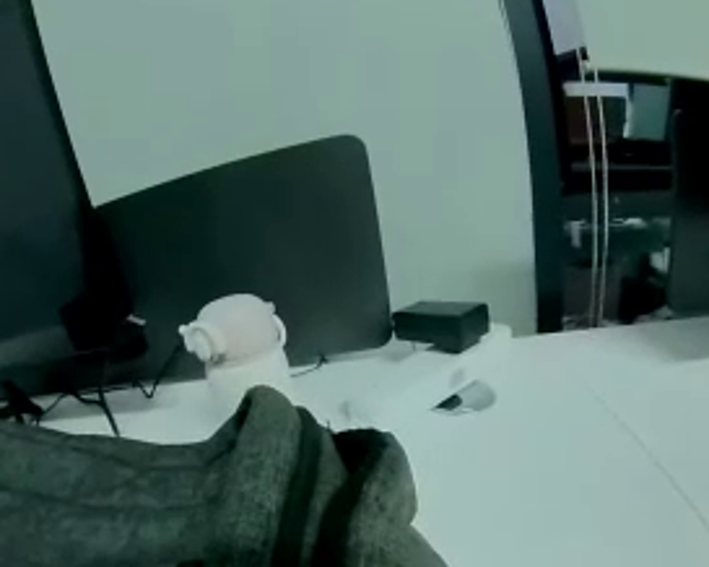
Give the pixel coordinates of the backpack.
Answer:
[276, 477]

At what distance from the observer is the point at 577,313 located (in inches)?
26.60

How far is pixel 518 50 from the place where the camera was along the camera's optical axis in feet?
1.929

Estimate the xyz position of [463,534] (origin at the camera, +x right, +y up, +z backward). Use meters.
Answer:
(0.071, -0.143, -0.202)

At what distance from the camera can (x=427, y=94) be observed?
0.581m

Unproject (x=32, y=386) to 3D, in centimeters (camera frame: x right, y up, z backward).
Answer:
(-48.3, -13.3, -45.5)

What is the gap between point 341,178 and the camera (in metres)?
0.414

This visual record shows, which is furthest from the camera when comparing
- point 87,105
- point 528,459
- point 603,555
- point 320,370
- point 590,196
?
point 590,196

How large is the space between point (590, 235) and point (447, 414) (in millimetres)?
505

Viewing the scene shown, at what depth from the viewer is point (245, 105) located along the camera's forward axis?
576 mm

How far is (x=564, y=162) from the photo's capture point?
0.657 m

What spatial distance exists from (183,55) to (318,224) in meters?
0.391

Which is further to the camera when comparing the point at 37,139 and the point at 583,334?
the point at 583,334

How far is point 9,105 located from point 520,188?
63.5 centimetres

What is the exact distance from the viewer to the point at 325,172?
1.350ft

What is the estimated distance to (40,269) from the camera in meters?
0.291

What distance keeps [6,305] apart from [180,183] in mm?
225

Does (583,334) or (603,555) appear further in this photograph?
(583,334)
